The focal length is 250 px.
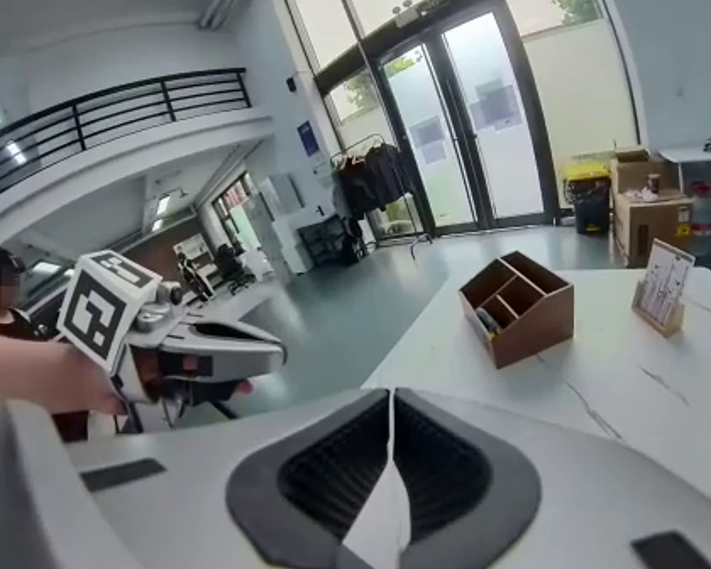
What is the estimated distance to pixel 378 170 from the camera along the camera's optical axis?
2.847 metres

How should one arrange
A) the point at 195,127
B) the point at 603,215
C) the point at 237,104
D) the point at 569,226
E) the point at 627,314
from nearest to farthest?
the point at 627,314 → the point at 603,215 → the point at 569,226 → the point at 195,127 → the point at 237,104

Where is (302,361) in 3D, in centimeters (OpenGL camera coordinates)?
(-48.2, -68.4, -225.9)

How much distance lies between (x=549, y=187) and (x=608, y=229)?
2.457ft

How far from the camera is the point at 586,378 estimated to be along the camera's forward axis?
0.963 ft

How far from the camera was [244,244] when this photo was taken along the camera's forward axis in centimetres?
716.6

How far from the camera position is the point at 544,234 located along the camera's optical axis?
2189 mm

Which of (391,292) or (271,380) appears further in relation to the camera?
(391,292)

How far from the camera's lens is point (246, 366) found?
0.704 ft

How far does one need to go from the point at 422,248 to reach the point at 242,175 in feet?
15.670

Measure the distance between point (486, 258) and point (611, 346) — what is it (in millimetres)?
2247

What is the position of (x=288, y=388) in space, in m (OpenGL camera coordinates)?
(-0.549, -0.835, -2.005)

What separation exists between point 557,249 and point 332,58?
151.07 inches

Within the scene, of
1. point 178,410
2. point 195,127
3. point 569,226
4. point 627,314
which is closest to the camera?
point 178,410

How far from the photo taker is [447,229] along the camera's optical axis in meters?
3.204

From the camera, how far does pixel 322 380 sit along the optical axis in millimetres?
1914

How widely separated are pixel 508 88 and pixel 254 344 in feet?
10.020

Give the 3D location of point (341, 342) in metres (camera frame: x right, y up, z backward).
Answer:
(-0.131, -0.511, -2.236)

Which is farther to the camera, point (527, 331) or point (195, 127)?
point (195, 127)

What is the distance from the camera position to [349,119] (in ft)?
10.727

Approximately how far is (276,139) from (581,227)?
4535 millimetres

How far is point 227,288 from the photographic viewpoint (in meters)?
6.820

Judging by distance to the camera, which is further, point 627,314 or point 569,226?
point 569,226
